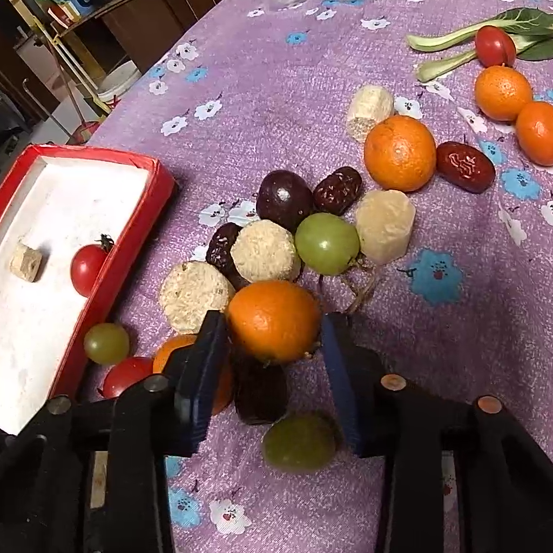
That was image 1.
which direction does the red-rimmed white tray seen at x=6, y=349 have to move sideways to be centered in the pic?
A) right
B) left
A
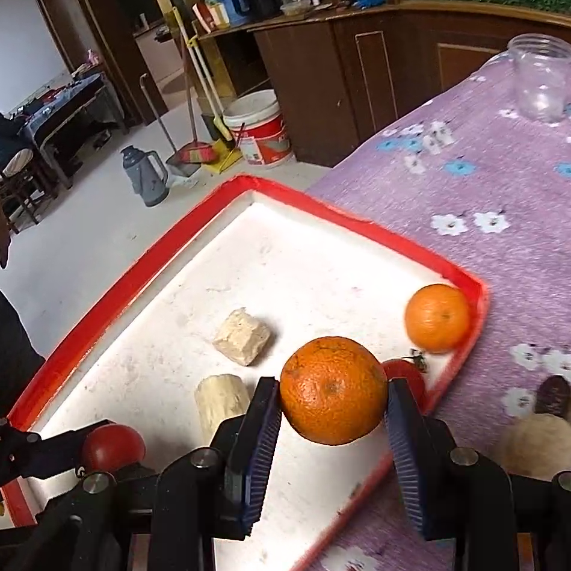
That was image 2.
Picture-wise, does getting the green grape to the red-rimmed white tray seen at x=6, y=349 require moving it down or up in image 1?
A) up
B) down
B
